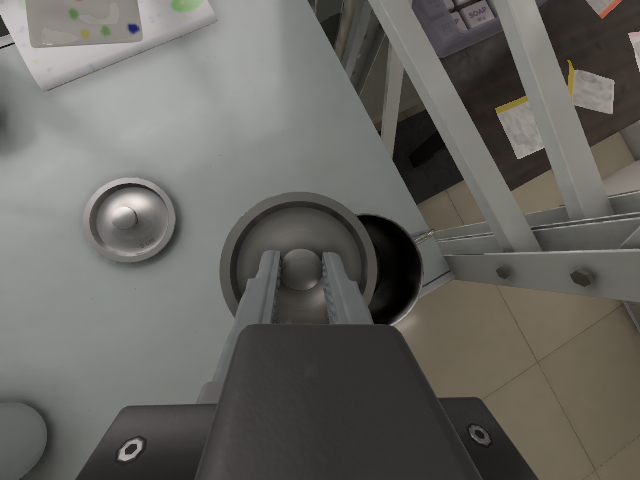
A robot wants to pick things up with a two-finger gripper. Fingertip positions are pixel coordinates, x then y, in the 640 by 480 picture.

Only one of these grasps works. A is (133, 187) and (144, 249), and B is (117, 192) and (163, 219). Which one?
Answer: A

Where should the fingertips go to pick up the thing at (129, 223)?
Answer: [[125, 240], [138, 199]]

